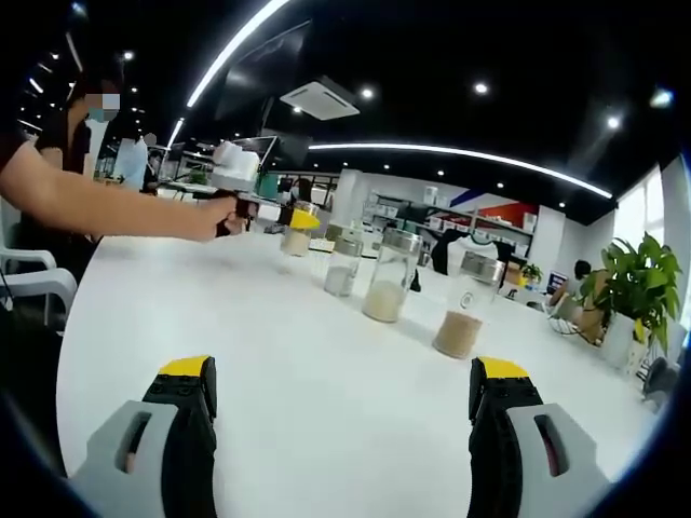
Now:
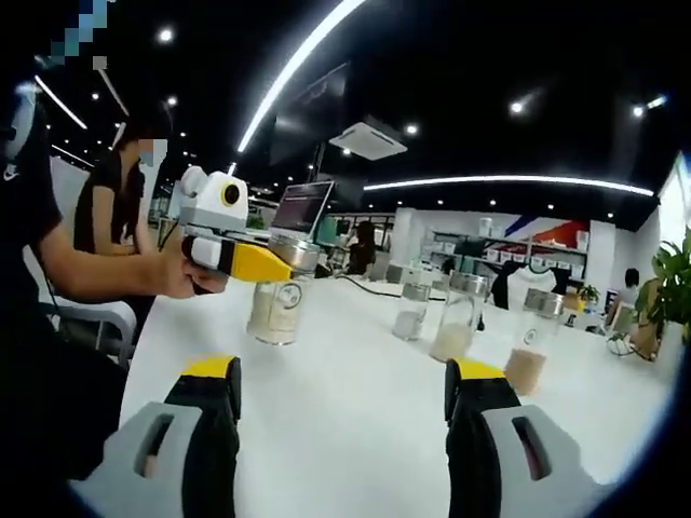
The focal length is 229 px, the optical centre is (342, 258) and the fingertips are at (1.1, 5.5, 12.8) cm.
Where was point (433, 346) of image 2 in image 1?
[365, 303]
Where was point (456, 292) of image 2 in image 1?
[388, 249]
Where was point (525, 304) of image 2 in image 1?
[461, 267]
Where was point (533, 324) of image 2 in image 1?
[470, 288]
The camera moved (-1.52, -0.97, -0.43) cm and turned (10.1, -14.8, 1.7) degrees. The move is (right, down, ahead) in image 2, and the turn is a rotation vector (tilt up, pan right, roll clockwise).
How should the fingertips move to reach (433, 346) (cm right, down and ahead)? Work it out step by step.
In image 1: (365, 303)
Lens distortion: too large to triangulate
Depth by eye ≈ 28.3 cm
Right of the camera ≈ 12.6 cm
Down from the camera ≈ 12.3 cm
From the fingertips = (right, down, depth) − fingertips = (12.6, 12.3, 28.3) − (1.1, 5.5, 12.8) = (11.5, 6.8, 15.5) cm
If I closed now, would that point be between the fingertips? no
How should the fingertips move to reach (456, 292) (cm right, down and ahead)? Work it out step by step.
In image 1: (388, 249)
Lens distortion: small
Without the rotation = (388, 249) rotated by (-10.1, 14.8, -1.7) degrees = (456, 288)
Parallax in y = 288 − 292 = -4 px, too small to triangulate
Depth by eye ≈ 26.5 cm
Right of the camera ≈ 14.5 cm
Down from the camera ≈ 4.4 cm
From the fingertips = (right, down, depth) − fingertips = (14.5, 4.4, 26.5) − (1.1, 5.5, 12.8) = (13.4, -1.1, 13.7) cm
If I closed now, would that point be between the fingertips? no
